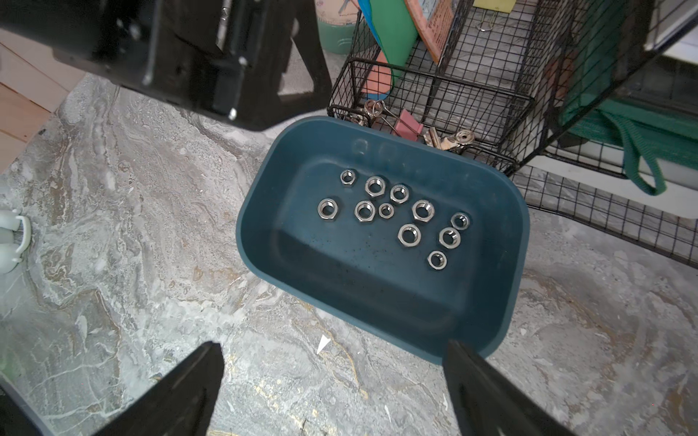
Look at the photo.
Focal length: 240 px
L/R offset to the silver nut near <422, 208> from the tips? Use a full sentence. The lateral shift required before the jaws line up with the silver nut near <422, 208> is 3.9 inches right.
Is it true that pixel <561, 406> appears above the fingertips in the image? No.
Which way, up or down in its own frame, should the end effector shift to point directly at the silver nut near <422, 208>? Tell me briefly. The gripper should go down.
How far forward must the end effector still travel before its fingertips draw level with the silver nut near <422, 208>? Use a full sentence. Projected onto the approach axis, the distance from the fingertips to the silver nut near <422, 208> comes to 7.6 inches.
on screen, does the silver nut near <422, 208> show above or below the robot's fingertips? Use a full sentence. The silver nut near <422, 208> appears above the robot's fingertips in the image.
